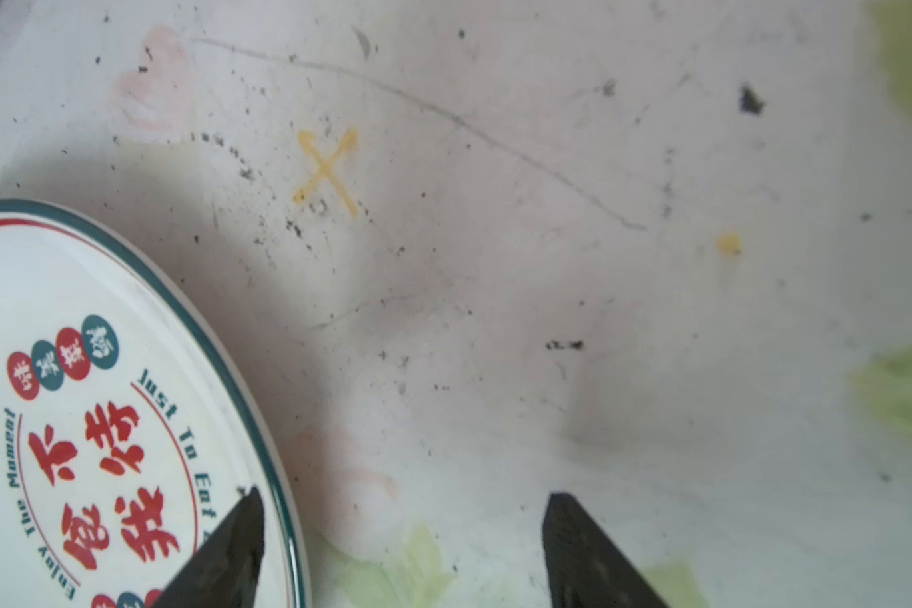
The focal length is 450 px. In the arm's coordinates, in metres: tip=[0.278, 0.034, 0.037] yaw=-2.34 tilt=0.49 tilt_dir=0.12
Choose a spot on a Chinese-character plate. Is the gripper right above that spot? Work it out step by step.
Chinese-character plate: at (81, 445)
Where the gripper would land: (441, 446)
Gap right in the image ≈ -0.138 m
Gap up in the image ≈ -0.025 m
Image right, in the arm's axes = (cos(yaw), sin(yaw)) = (cos(-2.34), sin(-2.34)) = (-0.696, -0.718)
Image up, in the arm's axes = (-sin(yaw), cos(yaw)) = (0.718, -0.696)
Move = gap right × image right + gap up × image up = -0.138 × (-0.696, -0.718) + (-0.025) × (0.718, -0.696) = (0.078, 0.116) m
Target = tip + move = (0.278, 0.034) + (0.078, 0.116) = (0.356, 0.150) m
Distance to move = √(0.078² + 0.116²) = 0.140 m
Lined up (within 0.02 m)? 0.140 ≥ 0.02, so no
